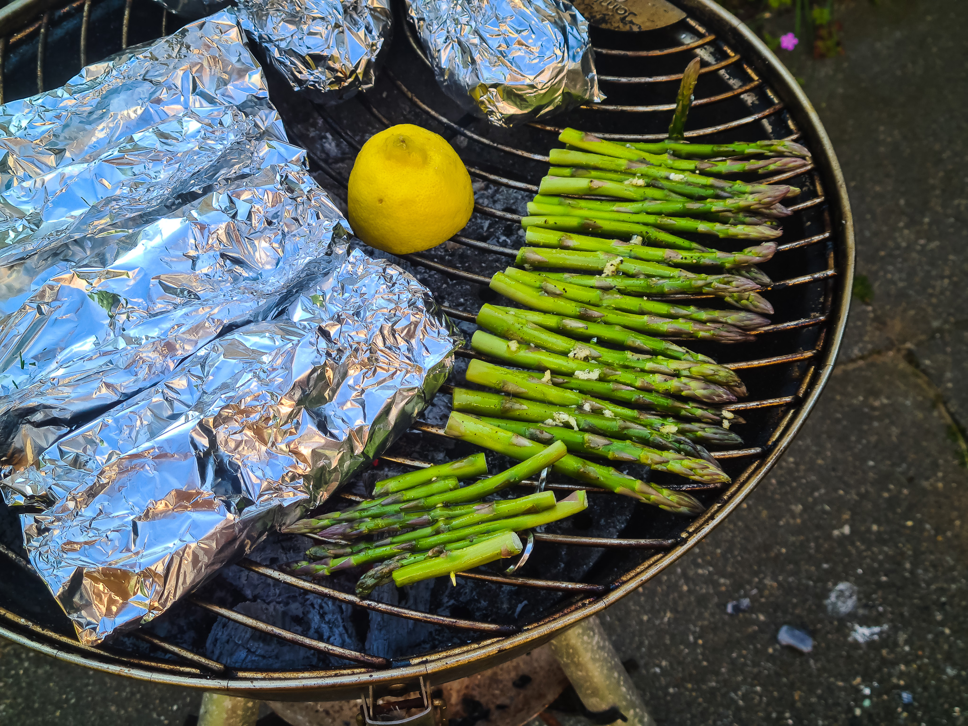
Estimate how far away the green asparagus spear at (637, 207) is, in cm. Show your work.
Edge pixels: (536, 202), (763, 204)
Physical size ≈ 12.9 cm
Size in the image = √((763 - 536)² + (204 - 202)²) = 227 px
Focal length ≈ 720 px
Distance from the camera = focal length · physical size / size in the image = 720 · 12.9 / 227 = 40.9 cm
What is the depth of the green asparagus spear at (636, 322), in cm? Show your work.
Edge pixels: (495, 275), (751, 341)
Physical size ≈ 14.4 cm
Size in the image = √((751 - 495)² + (341 - 275)²) = 264 px
Distance from the camera = focal length · physical size / size in the image = 720 · 14.4 / 264 = 39.3 cm
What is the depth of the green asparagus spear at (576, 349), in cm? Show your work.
Edge pixels: (480, 310), (746, 390)
Physical size ≈ 14.9 cm
Size in the image = √((746 - 480)² + (390 - 310)²) = 278 px
Distance from the camera = focal length · physical size / size in the image = 720 · 14.9 / 278 = 38.6 cm
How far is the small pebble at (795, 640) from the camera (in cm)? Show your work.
Edge pixels: (778, 632), (812, 645)
Physical size ≈ 2.6 cm
Size in the image = √((812 - 778)² + (645 - 632)²) = 36 px
Distance from the camera = focal length · physical size / size in the image = 720 · 2.6 / 36 = 52.0 cm
